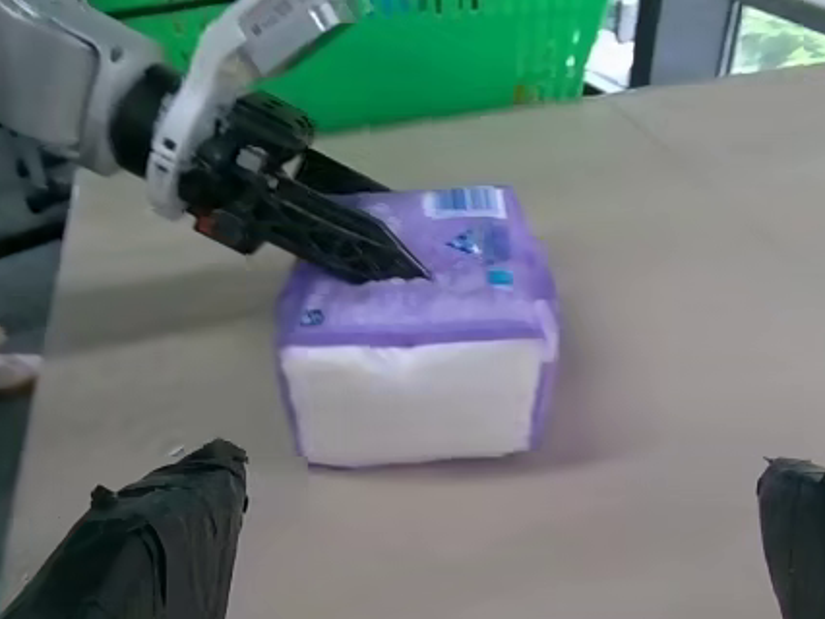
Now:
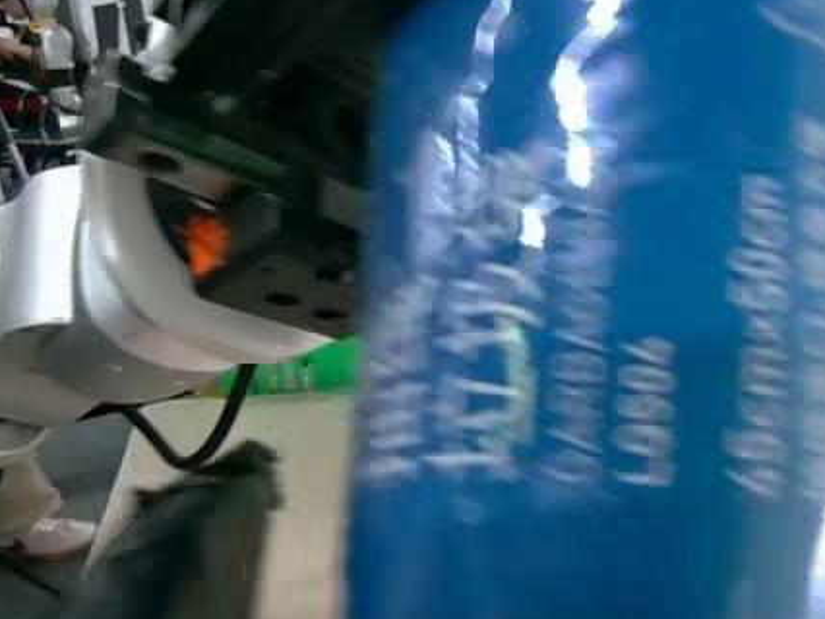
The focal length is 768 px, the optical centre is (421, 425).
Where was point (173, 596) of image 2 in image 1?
on the gripper
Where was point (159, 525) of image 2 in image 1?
on the gripper
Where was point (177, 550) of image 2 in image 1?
on the gripper
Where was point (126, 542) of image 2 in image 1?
on the gripper
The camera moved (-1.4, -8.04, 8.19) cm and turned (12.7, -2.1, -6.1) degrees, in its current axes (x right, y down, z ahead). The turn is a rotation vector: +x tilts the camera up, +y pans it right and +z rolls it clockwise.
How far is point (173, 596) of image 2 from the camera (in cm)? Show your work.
Match in image 1: it moves with the camera, so can't triangulate
Depth ≈ 6.7 cm
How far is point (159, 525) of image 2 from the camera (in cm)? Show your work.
Match in image 1: it moves with the camera, so can't triangulate
Depth ≈ 7.4 cm
